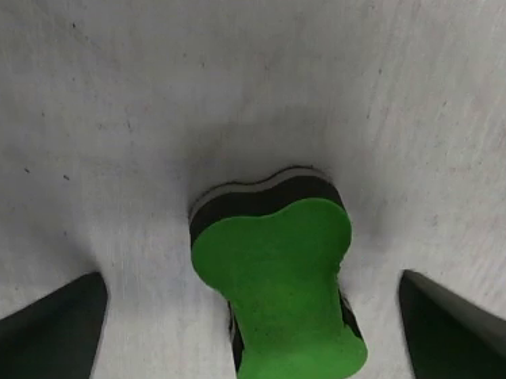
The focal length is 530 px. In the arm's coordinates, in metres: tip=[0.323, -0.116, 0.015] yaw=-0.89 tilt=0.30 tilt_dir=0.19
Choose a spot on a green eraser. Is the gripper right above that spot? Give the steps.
Green eraser: pixel (272, 238)
Going straight down, the gripper lands at: (250, 282)
Error right in the image: about 0.005 m
Error up in the image: about 0.023 m
Image right, in the arm's axes = (cos(yaw), sin(yaw)) = (cos(-0.89), sin(-0.89)) = (0.629, -0.777)
Image up, in the arm's axes = (-sin(yaw), cos(yaw)) = (0.777, 0.629)
Move = error right * image right + error up * image up = 0.005 * (0.629, -0.777) + 0.023 * (0.777, 0.629) = (0.021, 0.011) m
Goal = tip + move = (0.323, -0.116) + (0.021, 0.011) = (0.344, -0.105) m
Length of the move = sqrt(0.021^2 + 0.011^2) = 0.024 m
Lined up (within 0.02 m)? 0.024 >= 0.02, so no
